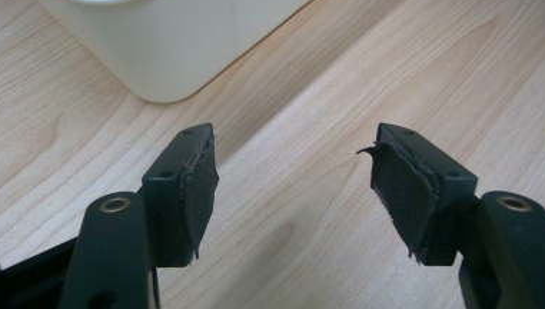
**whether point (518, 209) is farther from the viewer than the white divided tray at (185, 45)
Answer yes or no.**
No

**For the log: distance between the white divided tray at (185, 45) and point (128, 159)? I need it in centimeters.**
6.8

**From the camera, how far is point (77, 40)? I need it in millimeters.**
193

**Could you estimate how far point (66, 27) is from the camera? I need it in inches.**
7.5

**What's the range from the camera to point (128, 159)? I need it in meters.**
0.162

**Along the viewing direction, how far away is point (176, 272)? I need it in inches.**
5.5

